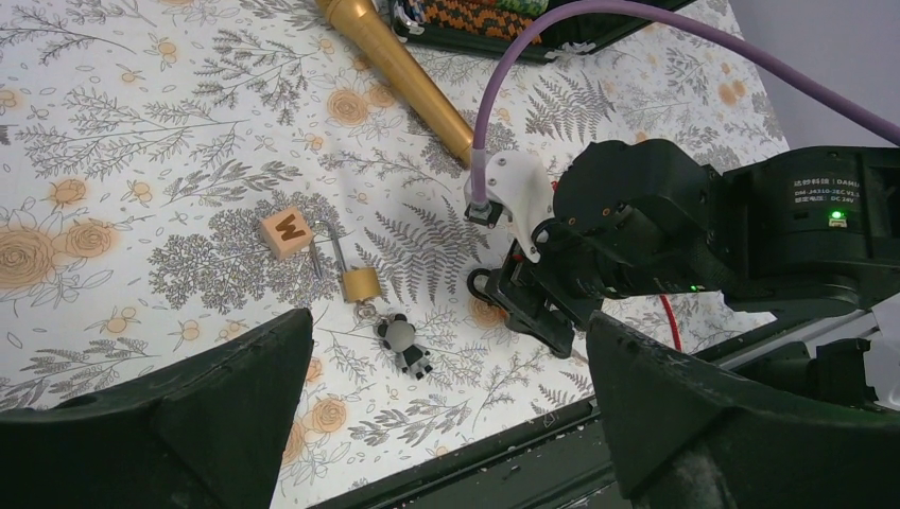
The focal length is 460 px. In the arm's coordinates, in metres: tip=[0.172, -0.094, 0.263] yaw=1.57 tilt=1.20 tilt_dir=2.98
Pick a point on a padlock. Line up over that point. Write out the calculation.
Padlock: at (361, 285)
Where the gripper would land: (325, 364)
Offset right in the picture ≈ 0.023 m
Offset up in the picture ≈ 0.065 m
Picture right, in the arm's axes = (cos(yaw), sin(yaw)) = (cos(1.57), sin(1.57)) = (0.001, 1.000)
Picture up, in the arm's axes = (-sin(yaw), cos(yaw)) = (-1.000, 0.001)
Move = offset right * picture right + offset up * picture up = 0.023 * (0.001, 1.000) + 0.065 * (-1.000, 0.001) = (-0.065, 0.023) m
New position = tip + move = (0.172, -0.094) + (-0.065, 0.023) = (0.107, -0.071) m
Distance to move = sqrt((-0.065)^2 + 0.023^2) = 0.069 m
Lined up before moving (within 0.02 m)? 0.069 >= 0.02, so no
